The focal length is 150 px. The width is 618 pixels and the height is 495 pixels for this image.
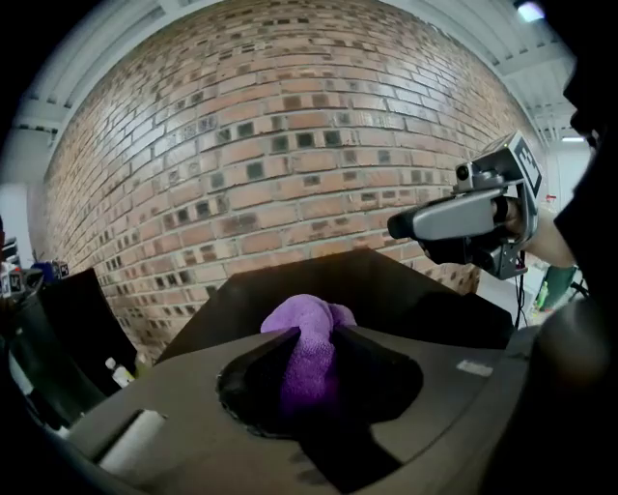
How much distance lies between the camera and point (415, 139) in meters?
0.350

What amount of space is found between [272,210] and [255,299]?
226 mm

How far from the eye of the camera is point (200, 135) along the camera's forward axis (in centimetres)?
28.5

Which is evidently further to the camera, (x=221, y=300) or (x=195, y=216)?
(x=195, y=216)

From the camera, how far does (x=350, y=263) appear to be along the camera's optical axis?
0.332m

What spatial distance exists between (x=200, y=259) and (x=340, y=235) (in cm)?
42.0

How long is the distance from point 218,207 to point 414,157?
607 millimetres

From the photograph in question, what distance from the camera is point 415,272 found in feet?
0.753

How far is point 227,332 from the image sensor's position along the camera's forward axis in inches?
6.56

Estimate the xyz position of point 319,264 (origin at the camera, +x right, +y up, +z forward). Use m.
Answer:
(0.015, -0.040, 0.362)

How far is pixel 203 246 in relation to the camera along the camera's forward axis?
0.363 m

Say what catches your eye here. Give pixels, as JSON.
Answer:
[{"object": "fabric", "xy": [307, 320]}]

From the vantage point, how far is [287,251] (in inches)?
15.62

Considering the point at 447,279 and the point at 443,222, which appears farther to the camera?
the point at 447,279

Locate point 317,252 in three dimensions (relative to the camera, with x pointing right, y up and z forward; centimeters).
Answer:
(1.1, -1.2, 40.7)

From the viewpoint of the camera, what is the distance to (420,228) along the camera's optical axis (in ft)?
0.315

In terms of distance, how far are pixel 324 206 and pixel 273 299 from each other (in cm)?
26.2

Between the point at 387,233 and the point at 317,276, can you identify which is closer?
the point at 317,276
